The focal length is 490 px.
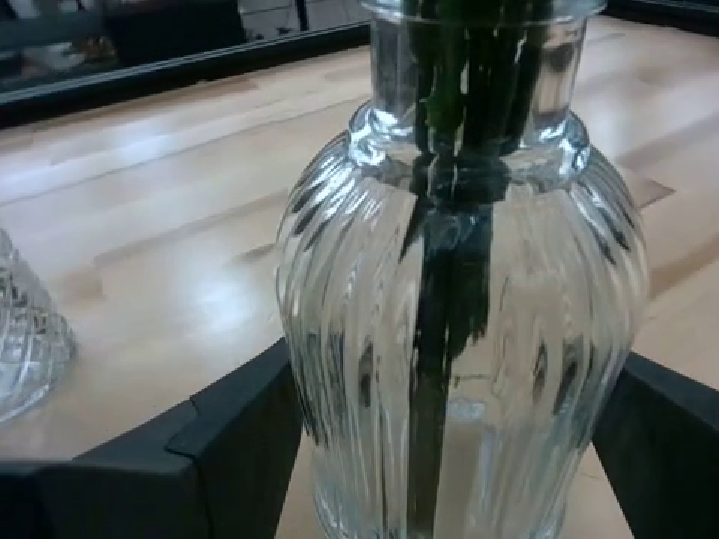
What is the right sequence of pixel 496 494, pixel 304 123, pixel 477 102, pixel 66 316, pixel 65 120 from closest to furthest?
pixel 477 102 < pixel 496 494 < pixel 66 316 < pixel 304 123 < pixel 65 120

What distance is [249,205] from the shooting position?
24.6 centimetres

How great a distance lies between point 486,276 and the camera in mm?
67

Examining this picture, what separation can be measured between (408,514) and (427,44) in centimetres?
7.9

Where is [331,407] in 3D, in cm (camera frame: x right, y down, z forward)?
(-0.5, 2.4, 8.5)

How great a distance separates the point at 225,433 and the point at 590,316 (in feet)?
0.180

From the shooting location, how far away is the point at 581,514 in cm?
11.7

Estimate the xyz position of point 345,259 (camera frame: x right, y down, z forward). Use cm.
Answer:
(-0.2, -0.1, 7.4)

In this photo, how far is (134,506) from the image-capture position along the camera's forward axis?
50 mm

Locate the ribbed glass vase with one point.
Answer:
[463,301]

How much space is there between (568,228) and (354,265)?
3.2 centimetres

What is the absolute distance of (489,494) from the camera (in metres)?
0.084

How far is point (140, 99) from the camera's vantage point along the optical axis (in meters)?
0.377

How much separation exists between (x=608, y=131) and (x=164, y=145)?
0.267 m

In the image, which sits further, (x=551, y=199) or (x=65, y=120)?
(x=65, y=120)

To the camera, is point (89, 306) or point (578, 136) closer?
point (578, 136)

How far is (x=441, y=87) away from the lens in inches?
2.49

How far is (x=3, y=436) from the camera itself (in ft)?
0.520
